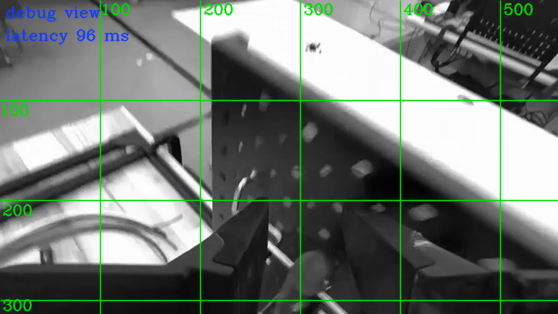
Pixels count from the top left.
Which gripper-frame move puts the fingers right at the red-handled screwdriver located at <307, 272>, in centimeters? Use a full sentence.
The hand-frame displacement from the fingertips to the red-handled screwdriver located at <307, 272> is 0cm left, 2cm down and 1cm back.
